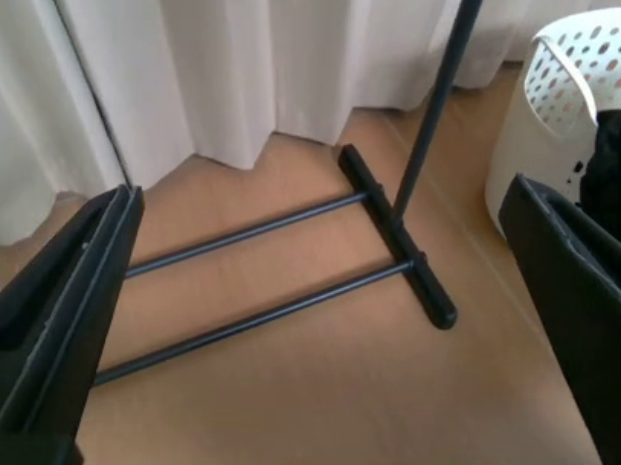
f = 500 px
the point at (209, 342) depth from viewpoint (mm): 805
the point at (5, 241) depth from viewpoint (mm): 822
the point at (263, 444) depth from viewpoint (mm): 740
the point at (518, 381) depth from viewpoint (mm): 815
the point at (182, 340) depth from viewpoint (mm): 816
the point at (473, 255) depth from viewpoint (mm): 938
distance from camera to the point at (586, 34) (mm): 853
